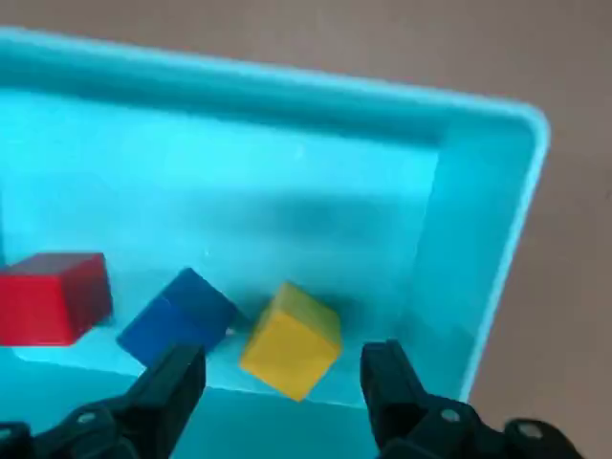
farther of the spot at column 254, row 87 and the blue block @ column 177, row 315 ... The blue block @ column 177, row 315.
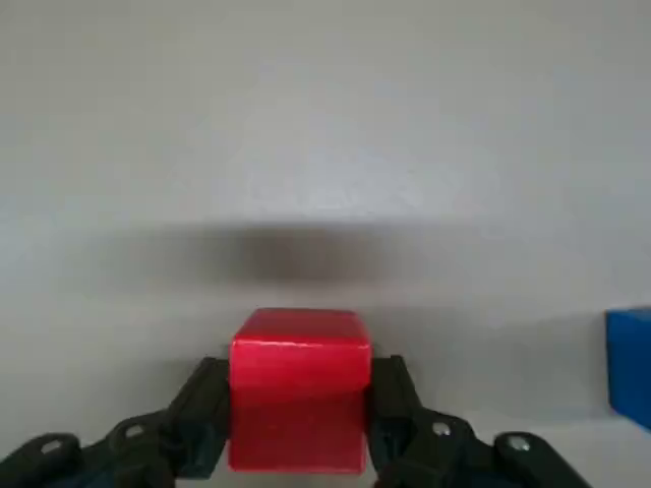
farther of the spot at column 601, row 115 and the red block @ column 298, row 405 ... The spot at column 601, row 115.
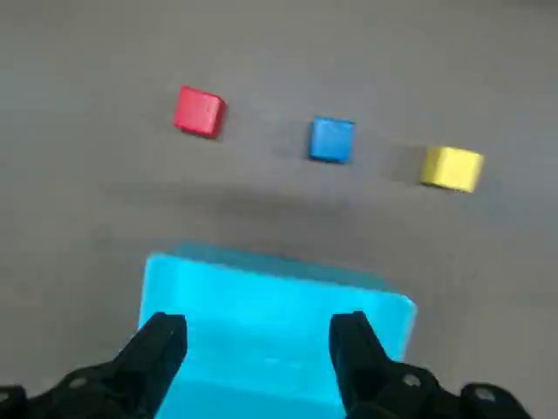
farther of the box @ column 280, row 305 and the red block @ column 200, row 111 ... The box.
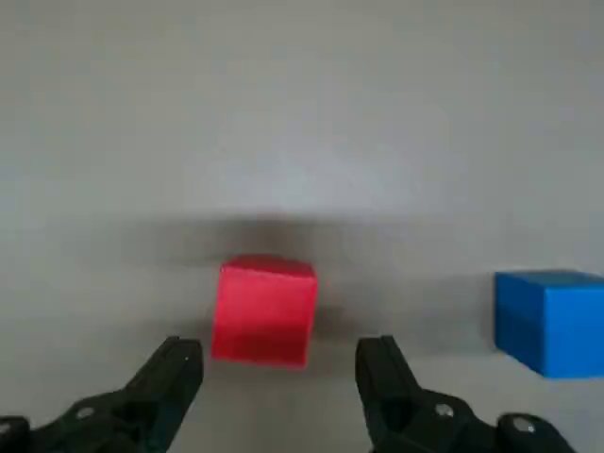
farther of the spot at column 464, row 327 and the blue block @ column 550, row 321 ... The spot at column 464, row 327.
